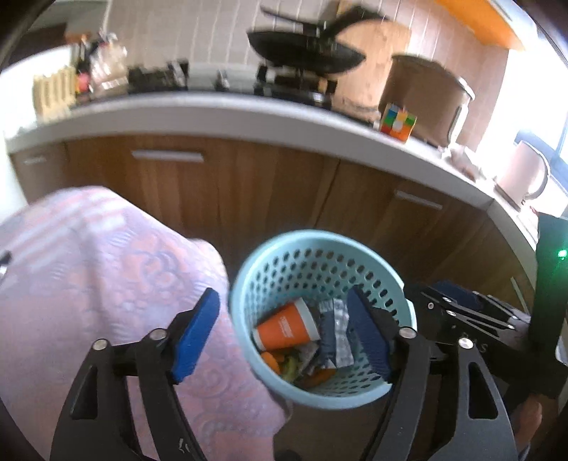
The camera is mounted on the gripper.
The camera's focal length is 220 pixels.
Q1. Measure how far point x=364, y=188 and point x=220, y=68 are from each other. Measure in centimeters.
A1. 73.3 cm

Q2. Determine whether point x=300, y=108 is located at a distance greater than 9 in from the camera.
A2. yes

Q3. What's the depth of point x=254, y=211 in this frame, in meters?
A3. 0.422 m

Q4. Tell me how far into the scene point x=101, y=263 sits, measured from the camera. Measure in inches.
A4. 6.7 in

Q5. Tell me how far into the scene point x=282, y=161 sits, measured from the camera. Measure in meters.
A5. 0.348 m

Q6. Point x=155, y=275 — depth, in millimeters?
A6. 191 mm

